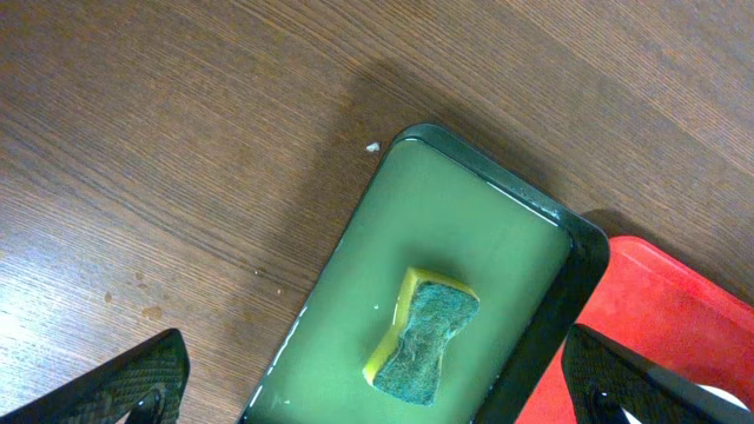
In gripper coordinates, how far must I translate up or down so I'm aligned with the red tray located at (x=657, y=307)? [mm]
156 down
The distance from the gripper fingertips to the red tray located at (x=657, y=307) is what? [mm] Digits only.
359
